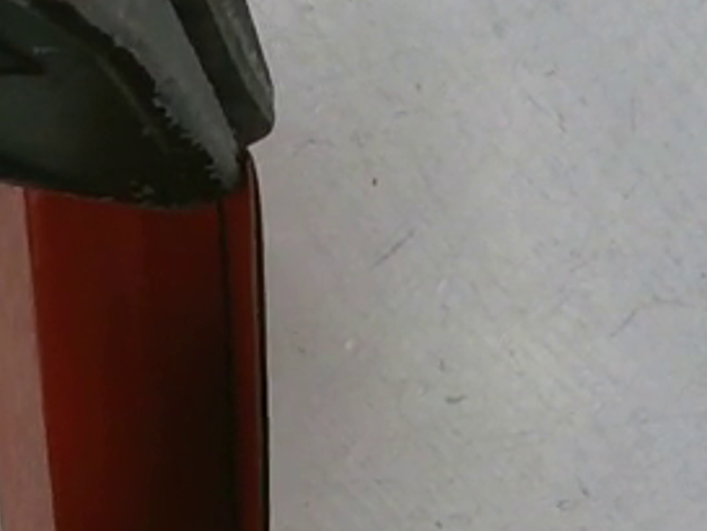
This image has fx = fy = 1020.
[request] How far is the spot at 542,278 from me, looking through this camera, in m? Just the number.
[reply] 0.217
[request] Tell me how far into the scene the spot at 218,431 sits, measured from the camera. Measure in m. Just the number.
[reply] 0.113
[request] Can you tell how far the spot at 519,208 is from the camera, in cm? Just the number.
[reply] 21.2
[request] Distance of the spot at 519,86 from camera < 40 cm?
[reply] yes
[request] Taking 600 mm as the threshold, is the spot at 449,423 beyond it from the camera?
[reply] no
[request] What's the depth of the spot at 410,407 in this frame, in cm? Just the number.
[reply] 21.8
